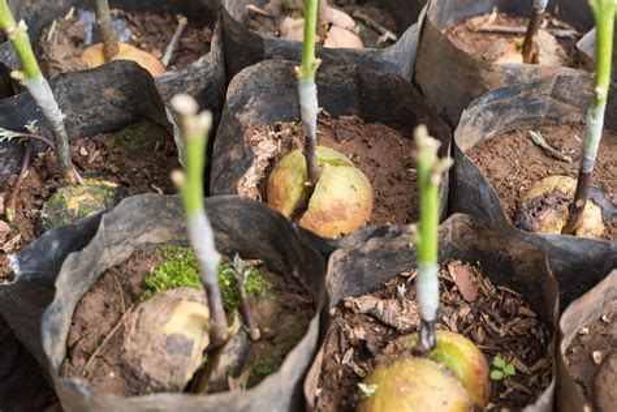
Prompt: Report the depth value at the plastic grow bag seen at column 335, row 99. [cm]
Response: Roughly 68.2 centimeters.

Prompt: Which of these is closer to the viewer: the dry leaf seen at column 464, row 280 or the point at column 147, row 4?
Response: The nearer one is the dry leaf seen at column 464, row 280.

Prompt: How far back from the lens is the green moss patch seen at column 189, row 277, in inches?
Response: It's 22.3 inches away.

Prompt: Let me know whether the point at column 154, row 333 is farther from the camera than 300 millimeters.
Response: yep

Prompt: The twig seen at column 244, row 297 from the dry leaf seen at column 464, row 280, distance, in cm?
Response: About 12.0 centimeters.

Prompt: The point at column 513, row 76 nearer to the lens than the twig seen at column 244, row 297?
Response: nope

